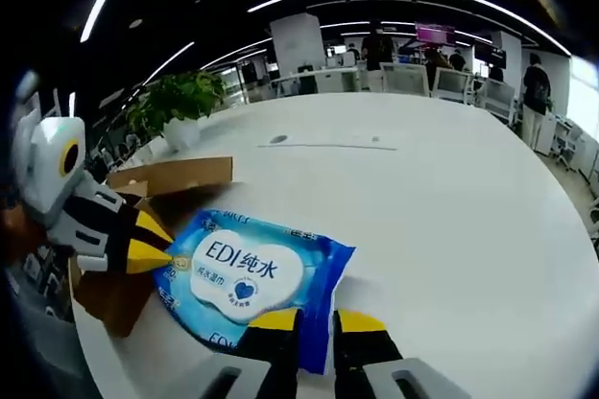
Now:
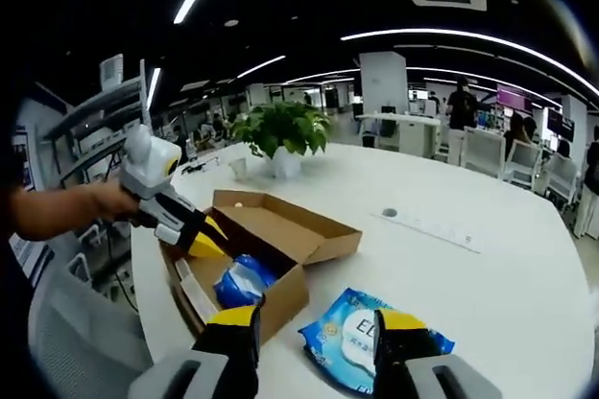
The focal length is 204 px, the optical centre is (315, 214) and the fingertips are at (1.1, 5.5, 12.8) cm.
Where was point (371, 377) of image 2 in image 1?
[226, 320]
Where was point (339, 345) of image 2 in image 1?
[188, 280]
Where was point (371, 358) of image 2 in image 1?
[220, 290]
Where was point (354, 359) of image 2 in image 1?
[201, 294]
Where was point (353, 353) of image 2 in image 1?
[200, 287]
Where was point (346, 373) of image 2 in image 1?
[197, 316]
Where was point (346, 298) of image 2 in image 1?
[199, 223]
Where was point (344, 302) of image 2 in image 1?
[197, 228]
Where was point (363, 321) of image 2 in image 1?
[214, 244]
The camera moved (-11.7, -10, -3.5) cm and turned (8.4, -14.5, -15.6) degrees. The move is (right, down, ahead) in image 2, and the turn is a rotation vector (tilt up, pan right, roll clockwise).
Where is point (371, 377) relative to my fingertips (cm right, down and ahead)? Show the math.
In image 1: (226, 320)
Lens distortion: too large to triangulate
Estimated depth ≈ 16.4 cm
Right of the camera ≈ 6.1 cm
Down from the camera ≈ 17.8 cm
From the fingertips = (right, down, depth) − fingertips = (6.1, 17.8, 16.4) − (1.1, 5.5, 12.8) = (5.0, 12.3, 3.6) cm
Between the fingers? no
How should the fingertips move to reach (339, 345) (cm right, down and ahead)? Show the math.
In image 1: (188, 280)
Lens distortion: too large to triangulate
Estimated depth ≈ 20.1 cm
Right of the camera ≈ 2.8 cm
Down from the camera ≈ 15.3 cm
From the fingertips = (right, down, depth) − fingertips = (2.8, 15.3, 20.1) − (1.1, 5.5, 12.8) = (1.7, 9.8, 7.3) cm
Between the fingers? no
